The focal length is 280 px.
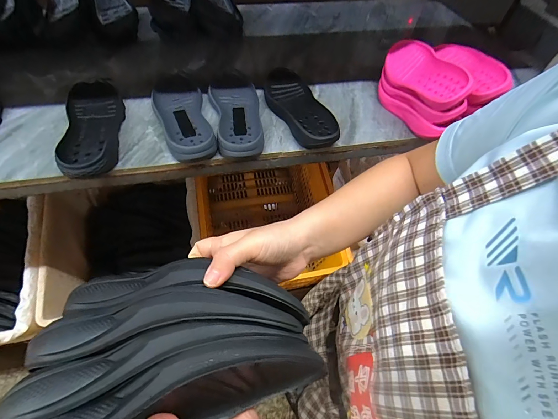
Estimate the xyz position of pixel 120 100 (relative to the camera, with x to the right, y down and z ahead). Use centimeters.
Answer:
(-36.2, -24.5, 64.8)

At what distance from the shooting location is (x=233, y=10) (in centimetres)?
88.6

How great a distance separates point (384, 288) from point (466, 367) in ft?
0.26

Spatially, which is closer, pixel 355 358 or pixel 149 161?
pixel 355 358

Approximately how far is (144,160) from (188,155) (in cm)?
9.2

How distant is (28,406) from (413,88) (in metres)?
0.75

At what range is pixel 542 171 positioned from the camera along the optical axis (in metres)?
0.18

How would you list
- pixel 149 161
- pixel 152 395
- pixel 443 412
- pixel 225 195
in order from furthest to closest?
pixel 225 195, pixel 149 161, pixel 152 395, pixel 443 412

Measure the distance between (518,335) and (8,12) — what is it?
1209 mm

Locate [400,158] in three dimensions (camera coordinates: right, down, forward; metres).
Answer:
(0.158, -0.065, 0.376)

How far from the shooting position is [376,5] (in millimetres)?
1071

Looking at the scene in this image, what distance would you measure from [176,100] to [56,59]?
47.0cm

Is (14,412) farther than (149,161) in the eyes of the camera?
No

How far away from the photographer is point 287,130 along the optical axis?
24.49 inches

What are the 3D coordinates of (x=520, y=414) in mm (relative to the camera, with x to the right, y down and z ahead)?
(123, 105, 144)

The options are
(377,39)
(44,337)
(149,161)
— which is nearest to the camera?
(44,337)

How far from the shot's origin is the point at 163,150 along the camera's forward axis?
0.56m

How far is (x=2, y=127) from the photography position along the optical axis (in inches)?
22.90

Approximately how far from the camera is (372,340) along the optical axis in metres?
0.24

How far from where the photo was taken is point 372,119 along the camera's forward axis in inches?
26.40

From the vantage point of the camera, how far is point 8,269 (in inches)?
37.91

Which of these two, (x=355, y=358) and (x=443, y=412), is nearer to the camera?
(x=443, y=412)

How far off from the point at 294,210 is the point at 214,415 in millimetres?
1246
